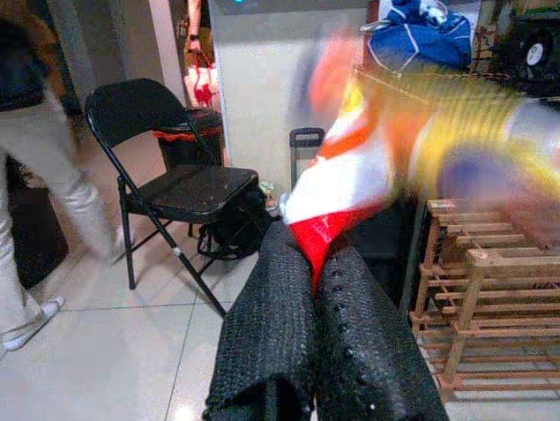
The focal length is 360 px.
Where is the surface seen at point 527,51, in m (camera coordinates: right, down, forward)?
(0.611, -0.392, 0.865)

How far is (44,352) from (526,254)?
1.27 m

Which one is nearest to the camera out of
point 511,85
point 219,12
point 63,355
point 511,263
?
point 511,263

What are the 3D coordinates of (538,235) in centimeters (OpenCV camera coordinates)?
(49.2, 4.7, 67.0)

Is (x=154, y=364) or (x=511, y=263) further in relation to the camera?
(x=154, y=364)

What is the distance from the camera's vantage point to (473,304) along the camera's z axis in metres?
0.71

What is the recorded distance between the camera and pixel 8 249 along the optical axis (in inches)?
39.61

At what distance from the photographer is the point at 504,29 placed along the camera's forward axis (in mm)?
1264

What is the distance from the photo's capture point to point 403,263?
3.197 ft

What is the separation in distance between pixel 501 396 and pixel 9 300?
4.439 ft

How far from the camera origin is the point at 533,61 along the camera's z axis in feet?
2.76

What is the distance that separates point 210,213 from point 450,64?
2.723ft

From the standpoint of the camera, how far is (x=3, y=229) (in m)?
0.99

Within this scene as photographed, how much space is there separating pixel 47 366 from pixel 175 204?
0.58 metres

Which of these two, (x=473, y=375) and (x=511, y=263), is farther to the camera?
(x=473, y=375)

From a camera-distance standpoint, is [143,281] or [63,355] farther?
[143,281]

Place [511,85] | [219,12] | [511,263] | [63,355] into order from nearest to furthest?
[511,263]
[511,85]
[63,355]
[219,12]

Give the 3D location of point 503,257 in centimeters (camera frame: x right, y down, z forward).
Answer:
(41.1, 8.6, 65.0)

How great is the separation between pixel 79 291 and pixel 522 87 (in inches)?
58.30

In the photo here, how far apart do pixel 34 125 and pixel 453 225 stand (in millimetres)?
1114

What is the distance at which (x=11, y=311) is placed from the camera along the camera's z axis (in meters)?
1.02

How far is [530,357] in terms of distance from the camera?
3.095 ft

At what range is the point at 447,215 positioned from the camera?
0.79 metres
